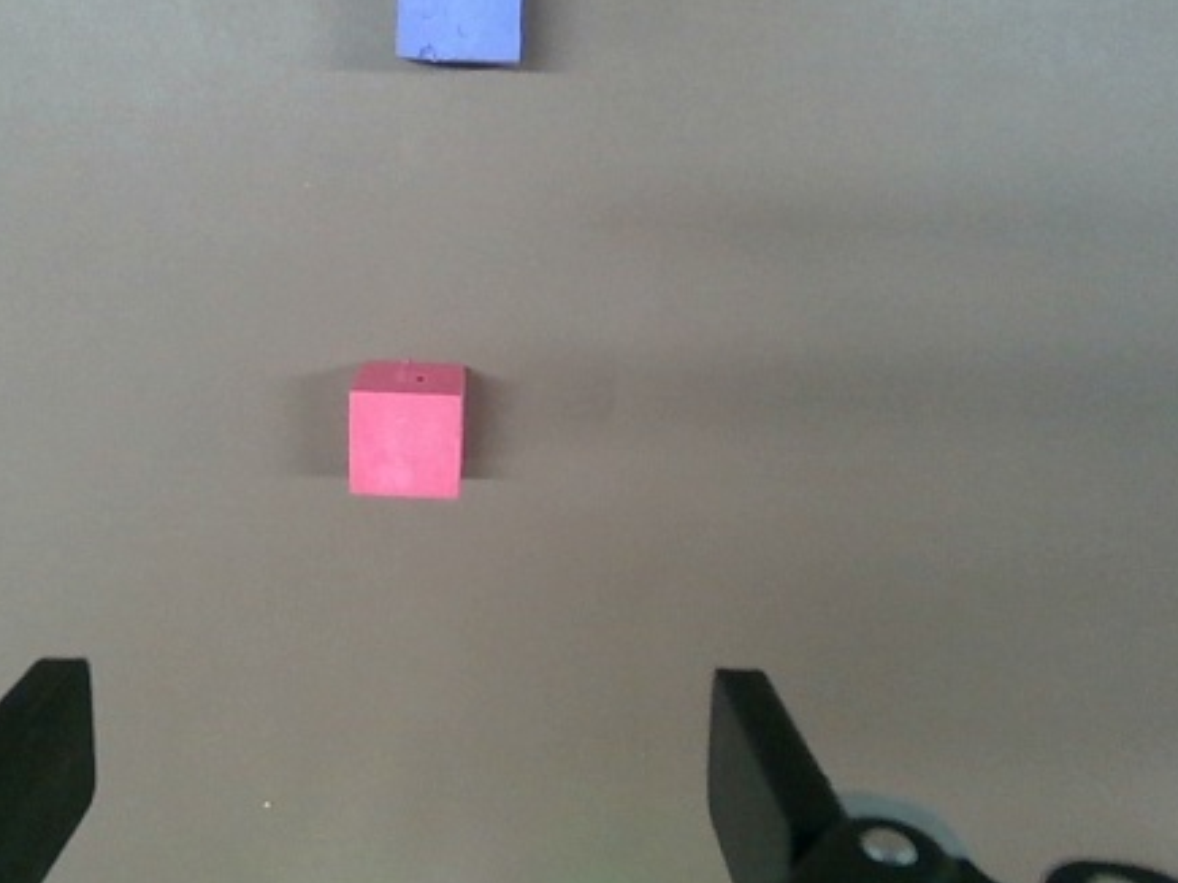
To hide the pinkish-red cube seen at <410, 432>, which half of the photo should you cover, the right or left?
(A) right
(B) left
(B)
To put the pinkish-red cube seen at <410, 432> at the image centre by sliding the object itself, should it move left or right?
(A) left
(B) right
(B)
